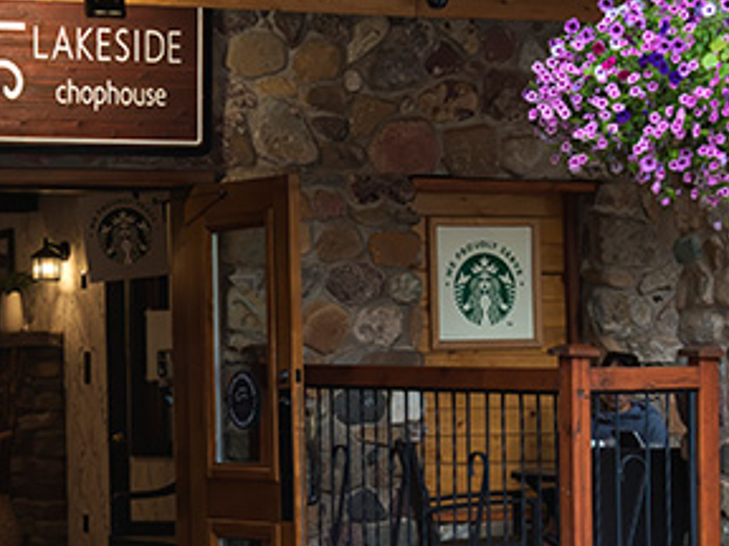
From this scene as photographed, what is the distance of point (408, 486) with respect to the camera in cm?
856

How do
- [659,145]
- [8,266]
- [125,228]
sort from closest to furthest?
[659,145] < [125,228] < [8,266]

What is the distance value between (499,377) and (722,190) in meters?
1.20

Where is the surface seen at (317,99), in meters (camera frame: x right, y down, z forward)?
(-0.20, -0.72, 8.94)

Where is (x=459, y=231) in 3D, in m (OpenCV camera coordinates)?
(0.41, -0.18, 9.35)

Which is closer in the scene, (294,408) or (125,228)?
(294,408)

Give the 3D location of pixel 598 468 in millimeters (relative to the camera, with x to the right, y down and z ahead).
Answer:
(830, 700, 7701)

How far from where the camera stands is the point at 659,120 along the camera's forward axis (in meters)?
6.66

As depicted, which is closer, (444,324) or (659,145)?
(659,145)

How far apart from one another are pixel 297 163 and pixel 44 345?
13.8 ft

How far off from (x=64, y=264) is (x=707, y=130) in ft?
20.8

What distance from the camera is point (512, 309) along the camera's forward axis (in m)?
9.48

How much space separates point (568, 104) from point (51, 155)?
98.1 inches

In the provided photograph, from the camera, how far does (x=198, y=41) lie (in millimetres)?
8615

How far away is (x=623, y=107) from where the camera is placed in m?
6.69

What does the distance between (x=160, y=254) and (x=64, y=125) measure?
158 centimetres

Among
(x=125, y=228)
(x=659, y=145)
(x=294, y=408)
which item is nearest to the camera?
(x=659, y=145)

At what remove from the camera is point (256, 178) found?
8524mm

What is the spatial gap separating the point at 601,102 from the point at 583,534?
1.53 metres

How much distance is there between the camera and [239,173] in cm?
876

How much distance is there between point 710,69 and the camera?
21.9 ft

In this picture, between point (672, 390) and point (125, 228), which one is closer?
point (672, 390)

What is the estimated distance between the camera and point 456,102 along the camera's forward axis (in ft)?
30.2
